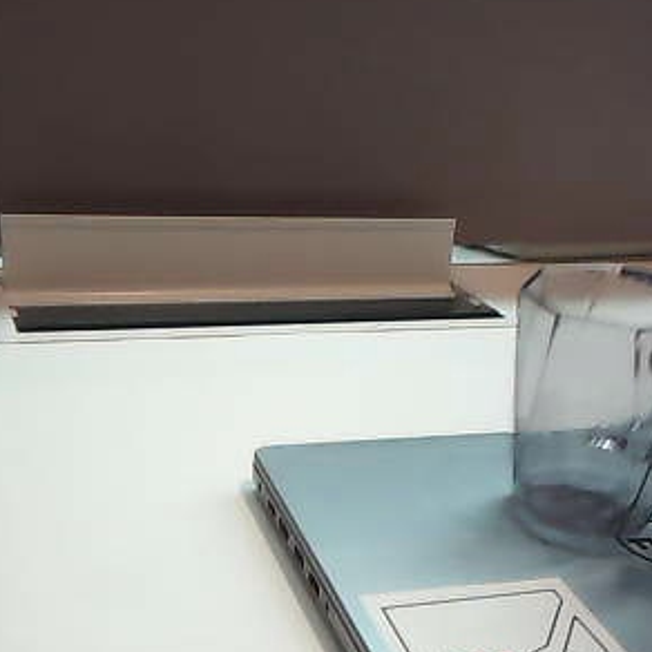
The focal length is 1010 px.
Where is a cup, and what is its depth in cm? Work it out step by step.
Pixel: (599, 418)
Opposite edges: (558, 544), (627, 266)
Size in pixels = sqrt((627 - 558)**2 + (544 - 266)**2) = 286 px
Physical size ~ 13.0 cm
Depth = focal length * physical size / size in pixels = 1010 * 13.0 / 286 = 45.9 cm
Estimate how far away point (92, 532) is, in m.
0.468
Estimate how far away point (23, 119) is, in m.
0.739
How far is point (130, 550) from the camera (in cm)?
45.7
